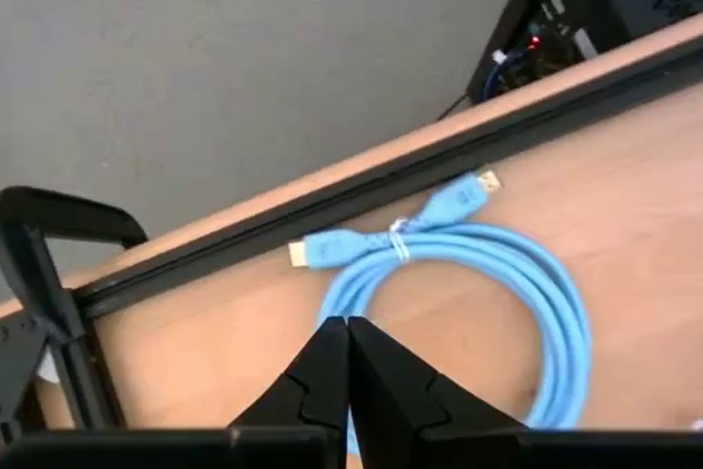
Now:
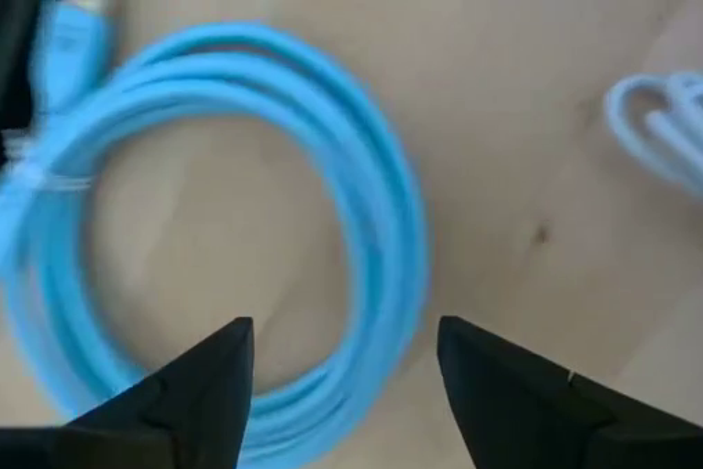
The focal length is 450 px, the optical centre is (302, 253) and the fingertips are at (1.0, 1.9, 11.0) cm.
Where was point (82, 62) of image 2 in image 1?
[464, 214]
